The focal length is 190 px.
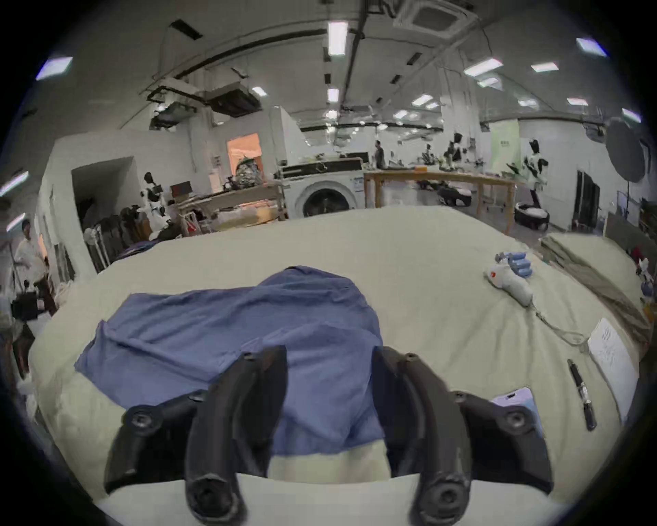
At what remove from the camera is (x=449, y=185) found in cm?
344.9

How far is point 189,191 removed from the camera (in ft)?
14.801

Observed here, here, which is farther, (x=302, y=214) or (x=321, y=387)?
(x=302, y=214)

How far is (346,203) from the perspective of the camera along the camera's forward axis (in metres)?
1.429

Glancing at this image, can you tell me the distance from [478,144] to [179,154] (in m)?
9.432

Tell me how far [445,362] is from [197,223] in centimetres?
511.5

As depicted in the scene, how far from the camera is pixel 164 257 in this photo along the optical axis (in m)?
0.682

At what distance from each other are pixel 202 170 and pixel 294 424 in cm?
684.0

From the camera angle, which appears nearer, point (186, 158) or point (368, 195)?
point (368, 195)

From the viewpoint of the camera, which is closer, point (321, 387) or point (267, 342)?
point (321, 387)

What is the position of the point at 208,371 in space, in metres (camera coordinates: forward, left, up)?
(0.216, 0.170, -0.155)

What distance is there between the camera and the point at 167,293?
0.416 metres

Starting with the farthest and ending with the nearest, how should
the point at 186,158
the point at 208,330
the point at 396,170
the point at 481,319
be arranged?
the point at 186,158, the point at 396,170, the point at 208,330, the point at 481,319

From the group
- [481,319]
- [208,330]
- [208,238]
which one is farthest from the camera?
[208,238]

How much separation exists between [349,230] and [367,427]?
61.1 centimetres

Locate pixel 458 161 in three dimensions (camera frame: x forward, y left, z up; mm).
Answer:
(3078, -2689, 2112)

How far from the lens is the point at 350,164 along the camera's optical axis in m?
1.273

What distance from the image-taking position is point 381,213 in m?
0.872

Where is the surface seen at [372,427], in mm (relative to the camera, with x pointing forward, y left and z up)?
(146, -44, -163)

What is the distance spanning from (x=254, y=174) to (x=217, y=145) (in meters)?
5.795

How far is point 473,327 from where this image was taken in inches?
9.34

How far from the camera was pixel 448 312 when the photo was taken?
0.911ft

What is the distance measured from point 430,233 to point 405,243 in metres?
0.146
